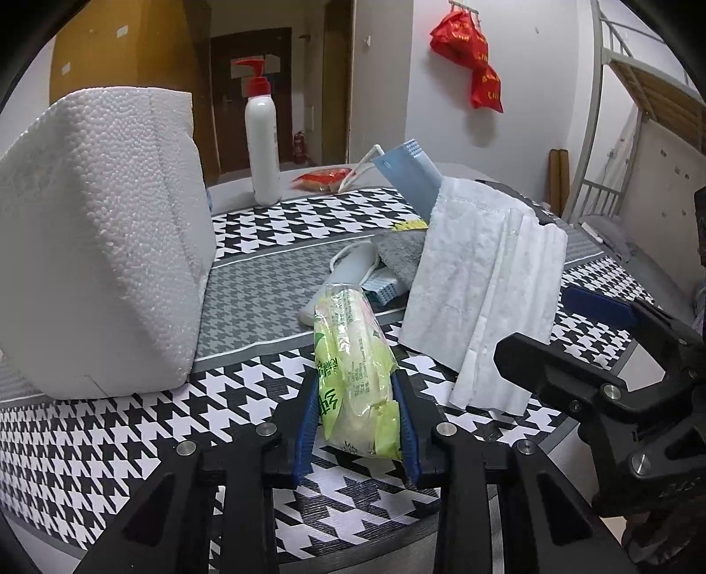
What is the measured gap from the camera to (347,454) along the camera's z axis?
116 millimetres

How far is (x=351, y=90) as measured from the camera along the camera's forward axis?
148.0 centimetres

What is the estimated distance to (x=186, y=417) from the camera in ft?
0.399

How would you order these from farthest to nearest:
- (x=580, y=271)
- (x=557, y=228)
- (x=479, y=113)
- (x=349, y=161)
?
(x=349, y=161) > (x=479, y=113) > (x=580, y=271) > (x=557, y=228)

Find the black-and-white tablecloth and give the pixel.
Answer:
[110,442]

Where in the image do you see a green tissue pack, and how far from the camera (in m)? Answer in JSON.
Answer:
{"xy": [353, 367], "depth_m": 0.107}

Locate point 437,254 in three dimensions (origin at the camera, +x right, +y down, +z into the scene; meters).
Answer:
(0.049, -0.031, 0.154)

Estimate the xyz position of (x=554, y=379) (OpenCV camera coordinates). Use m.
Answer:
(0.068, 0.024, 0.072)

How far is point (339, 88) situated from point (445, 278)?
9.066 ft

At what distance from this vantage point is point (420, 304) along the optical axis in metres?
0.160

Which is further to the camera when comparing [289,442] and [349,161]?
[349,161]

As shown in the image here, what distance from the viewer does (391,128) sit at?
1.221 meters

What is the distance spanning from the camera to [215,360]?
0.152 meters

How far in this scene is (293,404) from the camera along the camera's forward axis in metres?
0.092

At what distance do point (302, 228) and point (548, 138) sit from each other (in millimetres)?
2172

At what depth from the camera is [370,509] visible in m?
0.096

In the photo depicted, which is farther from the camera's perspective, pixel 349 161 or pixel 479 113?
pixel 349 161

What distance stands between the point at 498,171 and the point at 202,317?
186.1 cm

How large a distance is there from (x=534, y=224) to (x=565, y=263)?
0.656 ft
